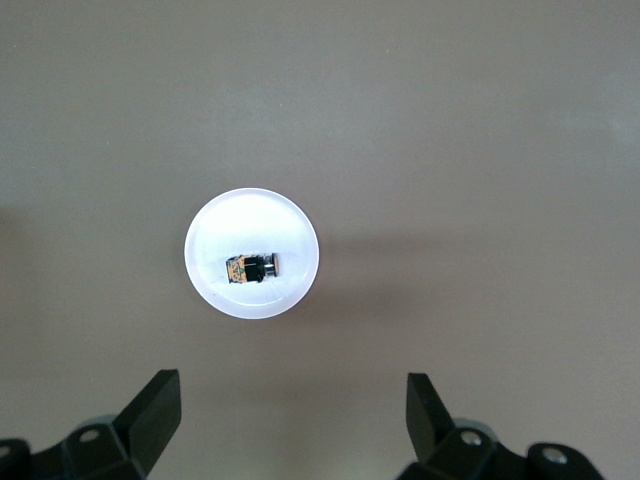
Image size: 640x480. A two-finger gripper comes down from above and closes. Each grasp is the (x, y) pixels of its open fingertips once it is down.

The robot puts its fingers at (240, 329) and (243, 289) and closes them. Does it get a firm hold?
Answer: Yes

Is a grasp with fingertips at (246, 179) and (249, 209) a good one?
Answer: Yes

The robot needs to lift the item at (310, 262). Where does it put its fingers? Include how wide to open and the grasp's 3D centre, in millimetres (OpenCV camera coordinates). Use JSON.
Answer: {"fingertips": [[276, 285], [293, 316]], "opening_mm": 53, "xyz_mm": [-54, 86, 562]}

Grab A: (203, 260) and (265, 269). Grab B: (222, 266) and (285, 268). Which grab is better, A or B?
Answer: B

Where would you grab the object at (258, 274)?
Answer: [[251, 247], [256, 285]]

